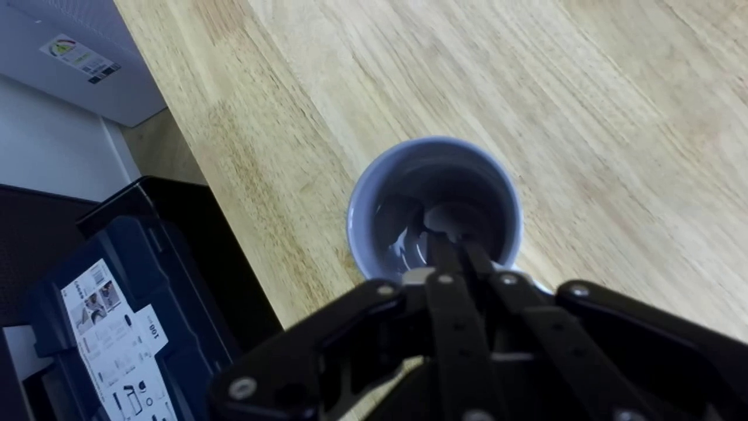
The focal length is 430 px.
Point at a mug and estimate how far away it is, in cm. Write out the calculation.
Location: (360, 198)
Edge pixels: (347, 218), (517, 195)
Apparent size = sqrt((517 - 347)^2 + (218 - 195)^2) = 172 px
Physical size: about 8.1 cm
Distance = focal length * physical size / apparent size = 430 * 8.1 / 172 = 20.2 cm
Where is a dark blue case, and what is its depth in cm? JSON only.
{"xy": [170, 292], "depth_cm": 63.7}
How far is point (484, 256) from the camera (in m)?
0.147
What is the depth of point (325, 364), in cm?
9.7
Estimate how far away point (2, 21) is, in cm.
86.5
